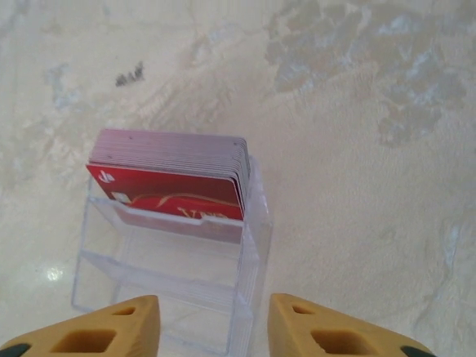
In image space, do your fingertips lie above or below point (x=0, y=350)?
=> above
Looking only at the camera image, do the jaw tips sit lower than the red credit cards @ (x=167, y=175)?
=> yes
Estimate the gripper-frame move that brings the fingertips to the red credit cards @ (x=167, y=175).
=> 2.3cm to the left / 1.0cm up / 7.5cm forward
